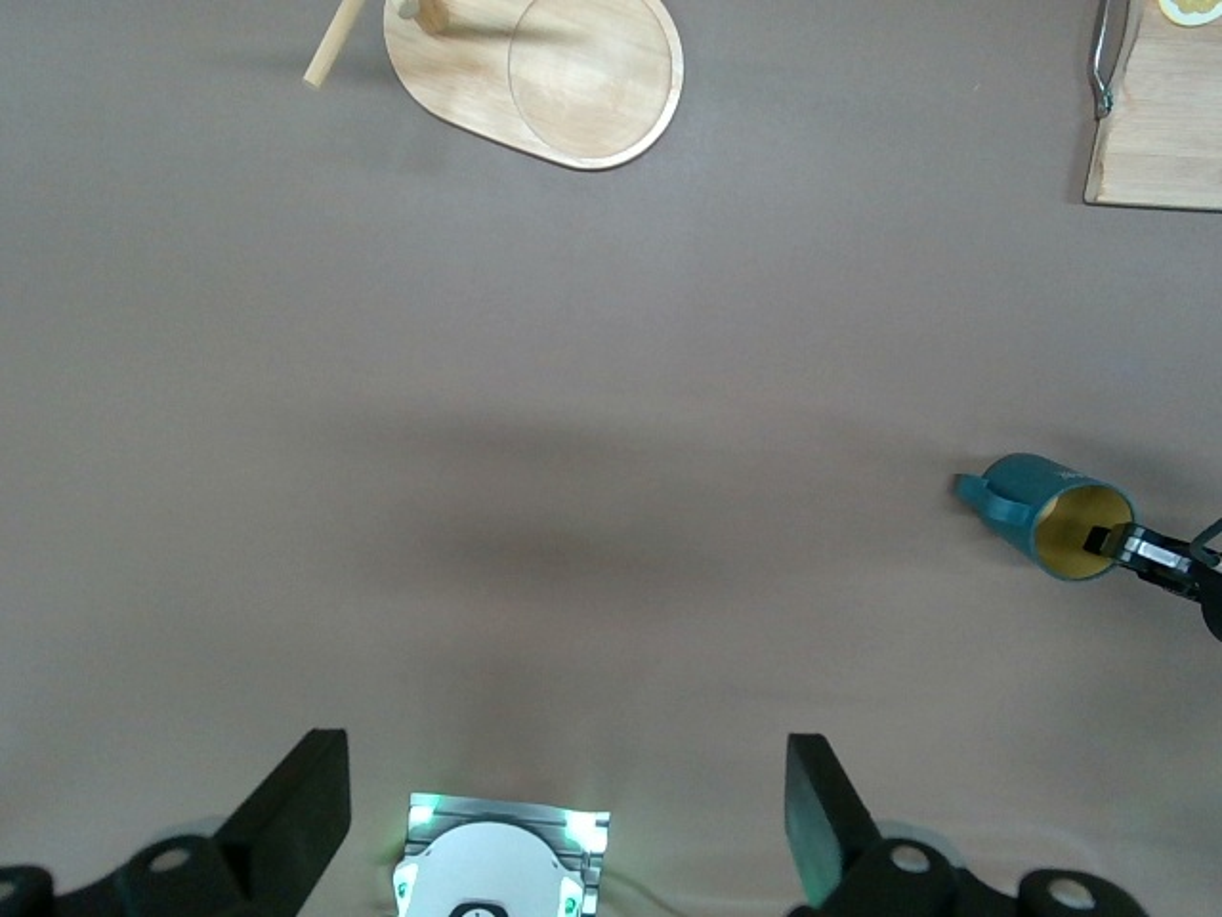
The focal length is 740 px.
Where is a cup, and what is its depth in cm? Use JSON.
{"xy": [1041, 505], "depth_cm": 55.2}
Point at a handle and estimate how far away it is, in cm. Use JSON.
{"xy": [974, 491], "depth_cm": 61.2}
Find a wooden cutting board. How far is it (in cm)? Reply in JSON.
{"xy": [1156, 157], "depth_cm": 55.7}
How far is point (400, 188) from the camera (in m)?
0.568
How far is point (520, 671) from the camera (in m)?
0.688
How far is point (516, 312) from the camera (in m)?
0.596
